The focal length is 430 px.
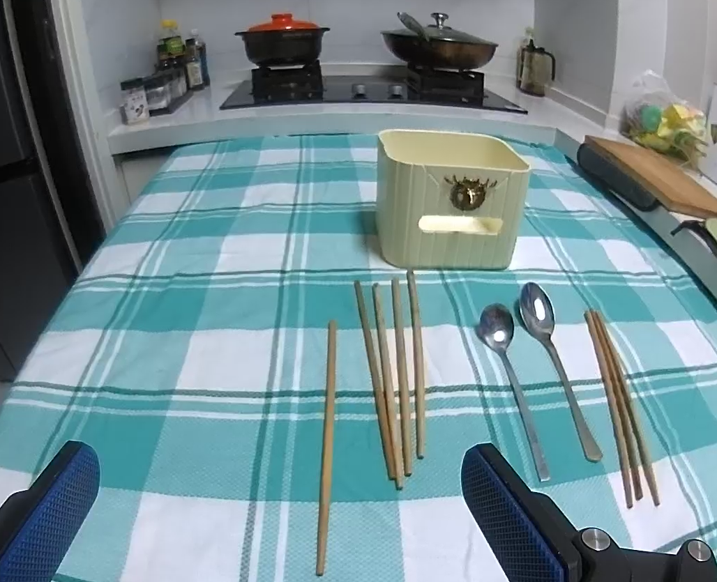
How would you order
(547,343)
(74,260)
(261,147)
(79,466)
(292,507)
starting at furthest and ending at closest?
(74,260), (261,147), (547,343), (292,507), (79,466)

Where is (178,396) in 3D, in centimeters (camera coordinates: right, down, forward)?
(-14.6, 8.6, 32.2)

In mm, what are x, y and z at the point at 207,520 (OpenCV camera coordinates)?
(-93, 149, 238)

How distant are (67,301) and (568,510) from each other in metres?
0.537

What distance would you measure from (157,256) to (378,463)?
1.210 ft

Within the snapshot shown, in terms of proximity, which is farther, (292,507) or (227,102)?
(227,102)

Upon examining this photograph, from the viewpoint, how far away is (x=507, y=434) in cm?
30.9

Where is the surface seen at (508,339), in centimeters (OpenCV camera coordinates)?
(14.3, 4.2, 38.7)

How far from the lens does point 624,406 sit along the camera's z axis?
0.331 m

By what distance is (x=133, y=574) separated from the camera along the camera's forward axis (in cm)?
19.6

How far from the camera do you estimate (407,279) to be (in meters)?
0.465

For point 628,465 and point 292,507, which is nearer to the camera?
point 292,507

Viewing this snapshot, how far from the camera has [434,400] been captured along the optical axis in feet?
1.089

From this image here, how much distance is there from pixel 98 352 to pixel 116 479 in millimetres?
151

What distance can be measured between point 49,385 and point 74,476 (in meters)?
0.319

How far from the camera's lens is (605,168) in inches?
28.14

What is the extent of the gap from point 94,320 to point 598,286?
0.585m

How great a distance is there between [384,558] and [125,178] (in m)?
0.952

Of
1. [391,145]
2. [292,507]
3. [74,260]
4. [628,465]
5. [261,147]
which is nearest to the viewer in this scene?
[292,507]

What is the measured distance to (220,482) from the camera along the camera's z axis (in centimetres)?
26.2

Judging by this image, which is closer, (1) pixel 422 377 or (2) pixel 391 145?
(1) pixel 422 377

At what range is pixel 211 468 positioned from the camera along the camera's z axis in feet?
0.886

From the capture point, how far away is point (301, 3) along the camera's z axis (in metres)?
1.158
